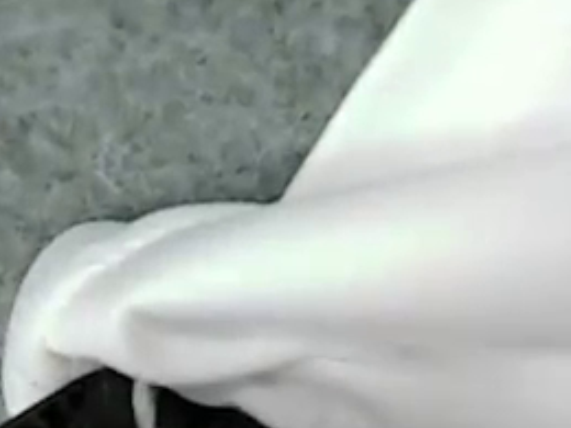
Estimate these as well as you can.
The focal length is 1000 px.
the surface at column 170, row 328 depth estimate (centimetres):
11.8
the surface at column 66, row 60 depth estimate (centimetres):
11.6
the surface at column 200, row 396 camera depth (centimetres):
12.5
viewer distance to the surface at column 165, row 231 (centimetres):
11.9
sensor-to-surface at column 332, row 422 distance (centimetres):
12.6
